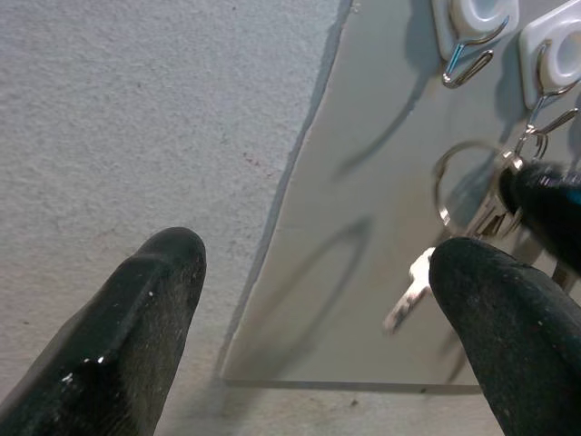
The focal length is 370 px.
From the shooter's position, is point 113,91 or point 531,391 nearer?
point 531,391

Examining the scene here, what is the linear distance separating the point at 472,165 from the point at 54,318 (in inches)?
8.00

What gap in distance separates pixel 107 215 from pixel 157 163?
0.091ft

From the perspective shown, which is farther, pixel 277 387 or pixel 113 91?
pixel 277 387

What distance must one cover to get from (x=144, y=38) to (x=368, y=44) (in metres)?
0.084

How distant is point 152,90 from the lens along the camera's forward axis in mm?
131

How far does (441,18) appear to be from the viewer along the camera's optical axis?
0.498ft

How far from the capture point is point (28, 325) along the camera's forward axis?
14.8 centimetres

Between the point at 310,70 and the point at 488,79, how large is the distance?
3.44 inches

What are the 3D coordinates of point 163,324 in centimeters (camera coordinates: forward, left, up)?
(7.2, 2.5, -2.1)

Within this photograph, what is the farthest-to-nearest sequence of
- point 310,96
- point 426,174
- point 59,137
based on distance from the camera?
point 426,174 > point 310,96 > point 59,137

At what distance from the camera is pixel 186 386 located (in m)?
0.184

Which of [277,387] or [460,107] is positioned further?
[277,387]

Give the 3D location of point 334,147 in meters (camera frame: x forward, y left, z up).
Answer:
(0.160, -0.019, 0.030)

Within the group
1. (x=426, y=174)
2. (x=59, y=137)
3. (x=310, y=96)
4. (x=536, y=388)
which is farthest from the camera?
(x=426, y=174)

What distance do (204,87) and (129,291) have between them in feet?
0.304

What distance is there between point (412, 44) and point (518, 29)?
5.1 centimetres

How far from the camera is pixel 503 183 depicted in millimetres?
151

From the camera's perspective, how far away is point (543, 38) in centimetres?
16.9

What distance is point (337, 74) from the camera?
0.489 ft

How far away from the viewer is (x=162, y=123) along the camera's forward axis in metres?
0.136

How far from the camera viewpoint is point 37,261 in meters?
0.140

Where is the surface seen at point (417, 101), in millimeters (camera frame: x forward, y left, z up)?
(163, -56, 51)
